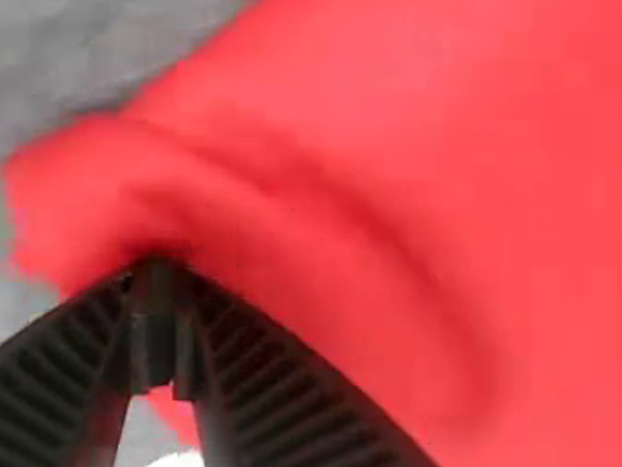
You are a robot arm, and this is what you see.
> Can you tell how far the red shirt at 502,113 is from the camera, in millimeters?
Roughly 129 millimeters
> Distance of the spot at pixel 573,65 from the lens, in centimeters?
Roughly 12.9 centimeters
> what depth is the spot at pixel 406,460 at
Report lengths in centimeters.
Roughly 9.4 centimeters
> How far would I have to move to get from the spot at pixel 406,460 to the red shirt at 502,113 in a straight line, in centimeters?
Roughly 5.8 centimeters
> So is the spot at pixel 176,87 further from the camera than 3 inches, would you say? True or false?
True
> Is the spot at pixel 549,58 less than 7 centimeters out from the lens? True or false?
False
